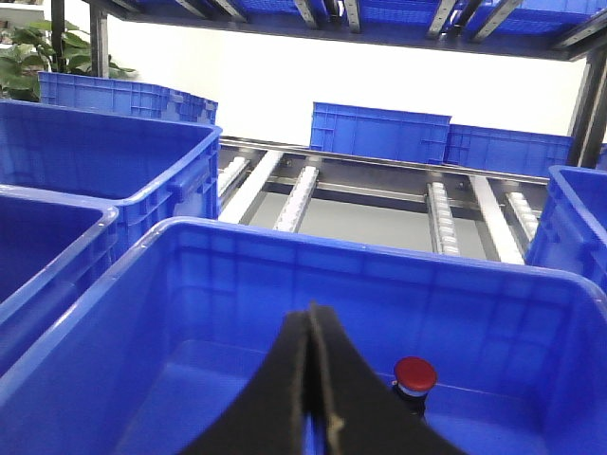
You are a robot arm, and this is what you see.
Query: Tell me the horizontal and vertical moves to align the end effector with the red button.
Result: The planar move that aligns the end effector with the red button is 102 mm to the right and 219 mm down.
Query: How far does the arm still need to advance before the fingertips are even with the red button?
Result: Along where the gripper points, the separation between its tips and the red button is 259 mm.
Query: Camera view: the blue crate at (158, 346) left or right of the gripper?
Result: With the gripper as reference, the blue crate at (158, 346) sits to the left.
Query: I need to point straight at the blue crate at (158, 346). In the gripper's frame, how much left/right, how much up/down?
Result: The in-plane displacement from the gripper axis to the blue crate at (158, 346) amounts to 156 mm to the left and 232 mm down.
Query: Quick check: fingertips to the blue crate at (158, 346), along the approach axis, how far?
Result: The approach depth from the fingertips to the blue crate at (158, 346) is about 319 mm.
